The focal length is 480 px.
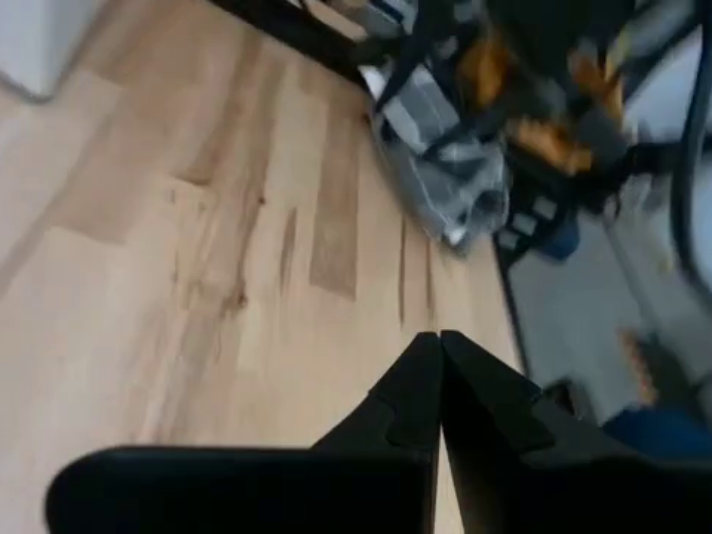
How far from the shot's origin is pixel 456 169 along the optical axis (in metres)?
0.491

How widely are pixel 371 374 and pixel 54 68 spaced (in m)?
0.348

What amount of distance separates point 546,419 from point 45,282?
311 millimetres

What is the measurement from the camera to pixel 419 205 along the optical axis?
0.505 m

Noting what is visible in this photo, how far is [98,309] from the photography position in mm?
299

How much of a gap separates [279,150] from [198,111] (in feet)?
0.268

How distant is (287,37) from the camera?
605 millimetres

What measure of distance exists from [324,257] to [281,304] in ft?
0.234

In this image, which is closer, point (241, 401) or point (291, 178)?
point (241, 401)

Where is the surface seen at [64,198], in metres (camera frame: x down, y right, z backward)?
(-0.046, -0.196, -0.332)

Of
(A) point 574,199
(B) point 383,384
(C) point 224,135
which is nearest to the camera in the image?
(B) point 383,384

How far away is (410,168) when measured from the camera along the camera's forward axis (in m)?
0.513

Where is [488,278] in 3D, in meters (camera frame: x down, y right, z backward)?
(0.013, 0.150, -0.534)

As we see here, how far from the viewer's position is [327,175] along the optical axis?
49.3 cm

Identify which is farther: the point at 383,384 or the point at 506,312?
the point at 506,312

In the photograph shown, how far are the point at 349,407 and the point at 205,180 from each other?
22.1 centimetres

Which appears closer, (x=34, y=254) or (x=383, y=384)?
(x=383, y=384)

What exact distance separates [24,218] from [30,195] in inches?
0.80

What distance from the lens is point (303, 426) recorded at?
0.320m

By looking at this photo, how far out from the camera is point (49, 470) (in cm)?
23.9

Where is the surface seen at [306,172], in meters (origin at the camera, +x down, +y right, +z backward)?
(-0.093, -0.049, -0.480)

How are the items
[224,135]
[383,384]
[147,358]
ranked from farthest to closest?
[224,135]
[147,358]
[383,384]

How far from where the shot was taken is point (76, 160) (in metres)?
0.354
